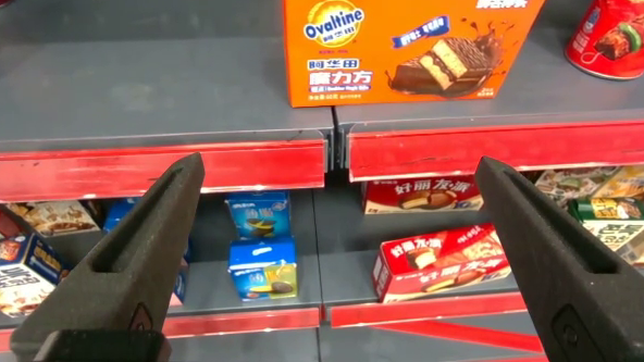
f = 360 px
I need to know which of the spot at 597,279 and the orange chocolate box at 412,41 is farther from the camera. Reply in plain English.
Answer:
That's the orange chocolate box at 412,41.
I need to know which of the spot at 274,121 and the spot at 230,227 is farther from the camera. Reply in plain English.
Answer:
That's the spot at 230,227.
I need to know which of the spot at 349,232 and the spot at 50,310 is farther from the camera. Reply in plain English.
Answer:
That's the spot at 349,232.
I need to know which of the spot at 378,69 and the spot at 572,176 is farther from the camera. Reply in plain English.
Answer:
That's the spot at 572,176.
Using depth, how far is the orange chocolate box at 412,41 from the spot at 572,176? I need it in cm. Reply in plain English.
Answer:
Straight line: 50 centimeters.
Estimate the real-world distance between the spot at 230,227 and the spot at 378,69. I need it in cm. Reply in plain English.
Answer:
It's about 44 centimeters.
